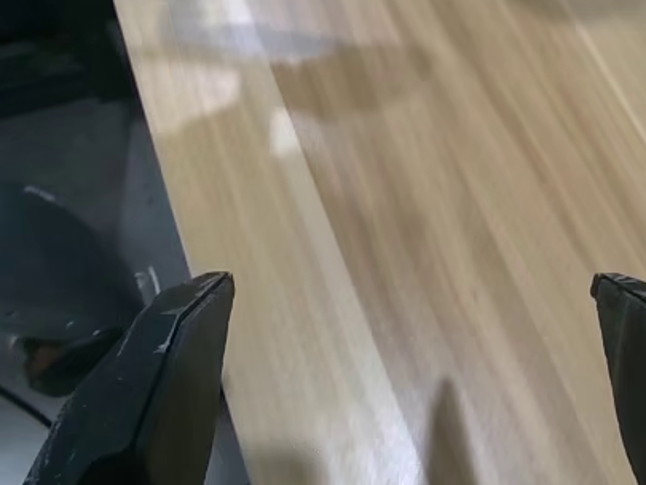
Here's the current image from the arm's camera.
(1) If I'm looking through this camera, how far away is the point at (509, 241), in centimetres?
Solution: ~23.2 centimetres.
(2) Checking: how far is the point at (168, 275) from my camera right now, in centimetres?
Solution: ~84.5 centimetres.
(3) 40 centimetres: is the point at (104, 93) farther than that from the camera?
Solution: Yes.
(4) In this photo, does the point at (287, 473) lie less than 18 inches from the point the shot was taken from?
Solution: Yes.
